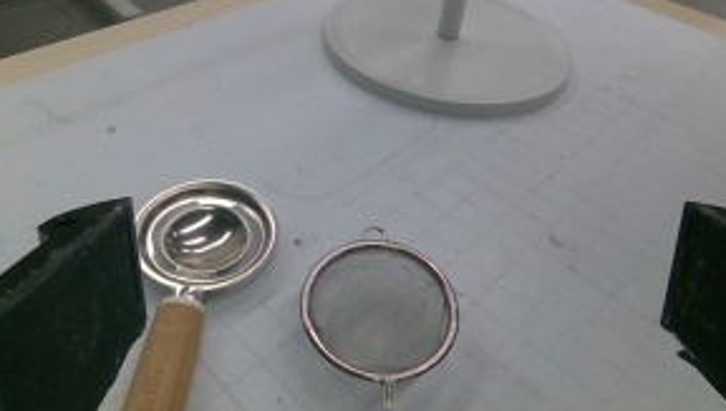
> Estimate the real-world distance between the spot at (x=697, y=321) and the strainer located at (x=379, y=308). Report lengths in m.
About 0.202 meters
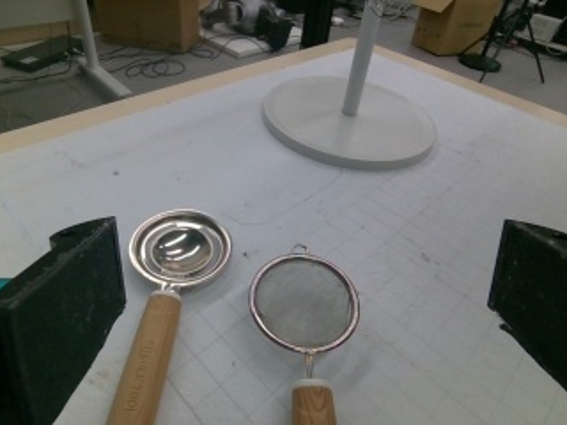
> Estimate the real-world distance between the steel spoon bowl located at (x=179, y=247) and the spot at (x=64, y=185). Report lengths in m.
About 0.138 meters
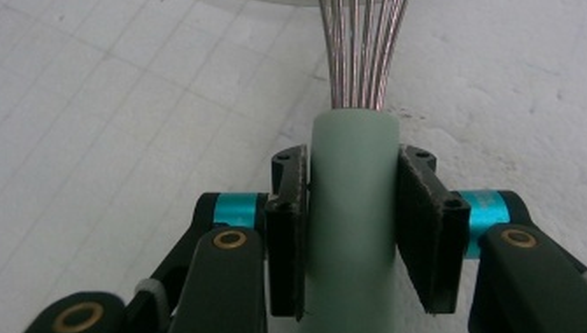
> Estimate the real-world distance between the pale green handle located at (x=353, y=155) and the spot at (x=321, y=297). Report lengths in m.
About 0.030 meters
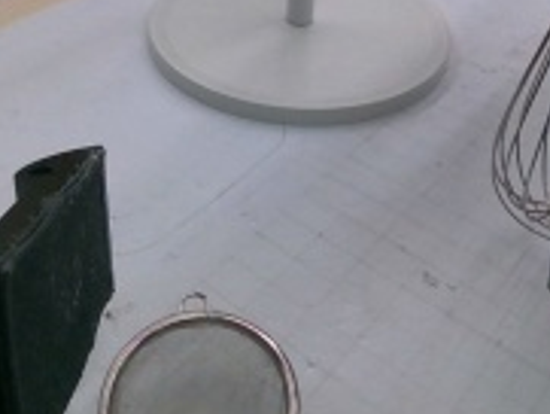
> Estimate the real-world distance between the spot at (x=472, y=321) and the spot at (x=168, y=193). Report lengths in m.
About 0.160 meters
